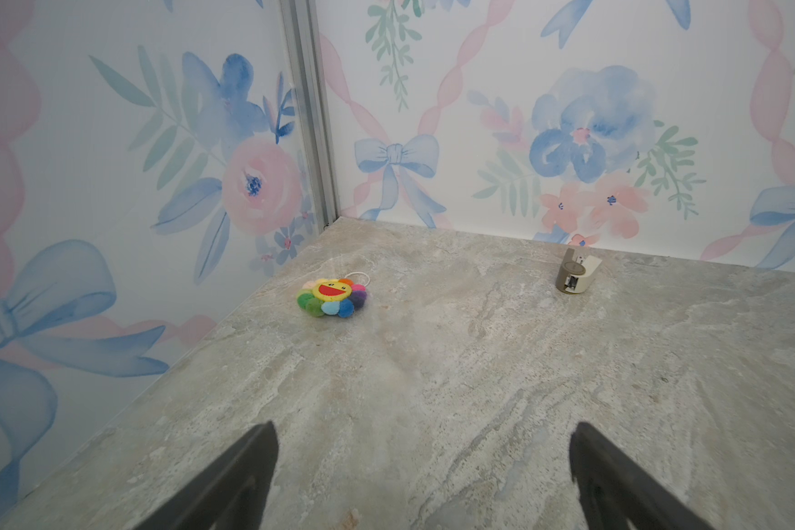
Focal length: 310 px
how far do I still have to push forward to be even with the rainbow flower plush at (332,297)
(Unit: inches)
7.8 in

I need to line up with the rainbow flower plush at (332,297). How far sideways? (Unit: inches)
left: 3.6 in

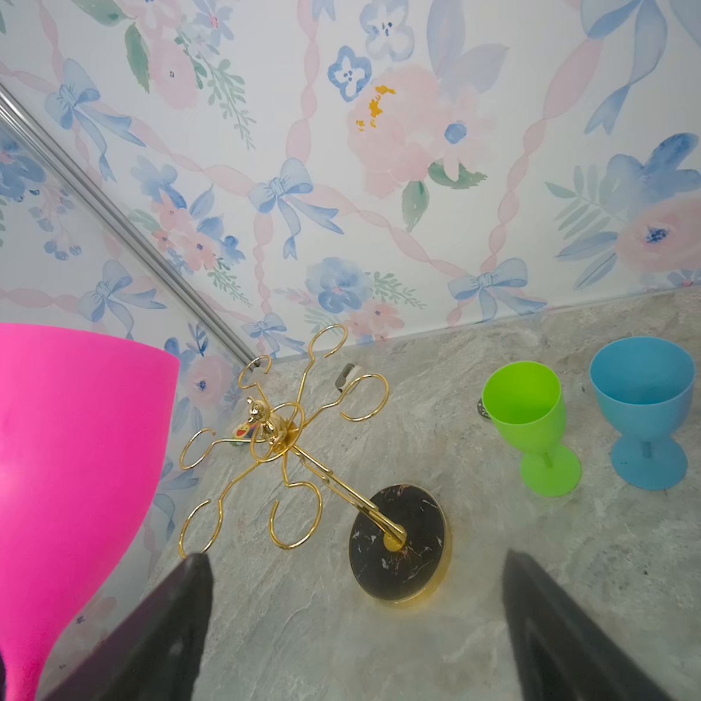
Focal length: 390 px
how far do I still have to push forward to be even with the rack at (278,431)
(Unit: inches)
9.9 in

I need to line up with the rack at (278,431). How far sideways? (Unit: inches)
left: 3.3 in

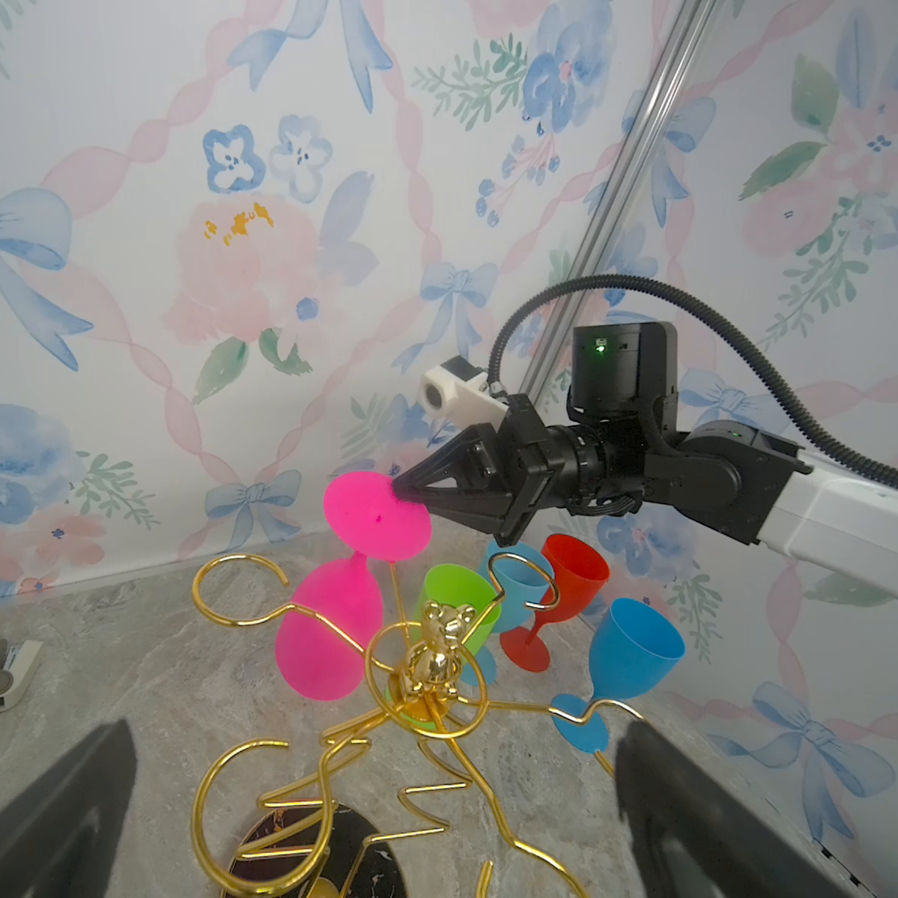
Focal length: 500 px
how far do I still have to push forward to be even with the rack at (436,654)
(Unit: inches)
4.7 in

I need to line up with the rack at (436,654). How far sideways? (Unit: inches)
right: 1.2 in

